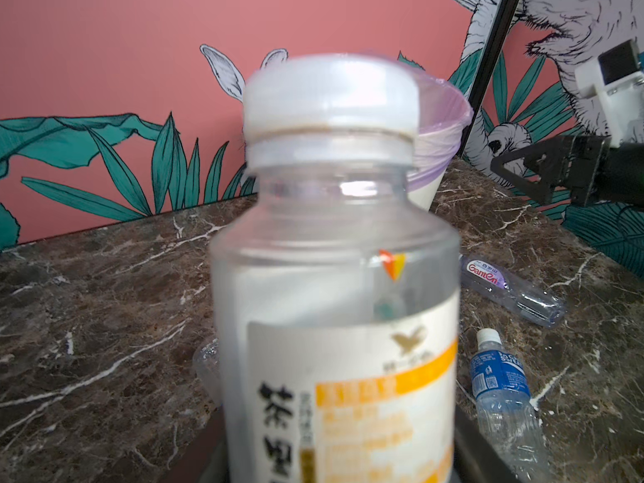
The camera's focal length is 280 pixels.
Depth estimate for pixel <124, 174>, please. Approximately 58.8 cm.
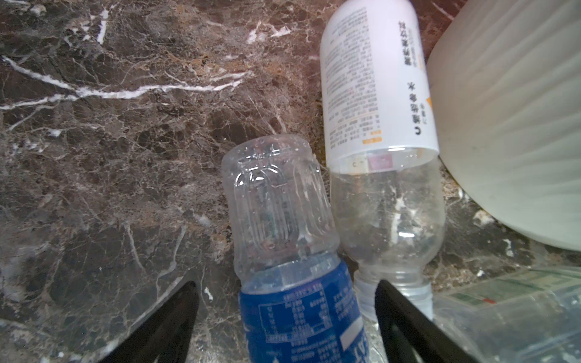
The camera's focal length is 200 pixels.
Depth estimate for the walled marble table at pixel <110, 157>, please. Approximately 17.2 cm.
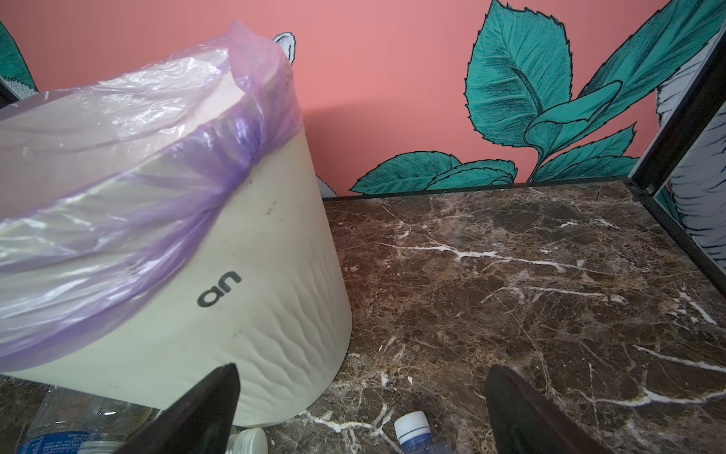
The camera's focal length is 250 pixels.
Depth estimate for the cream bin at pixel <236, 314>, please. Approximately 15.2 cm.
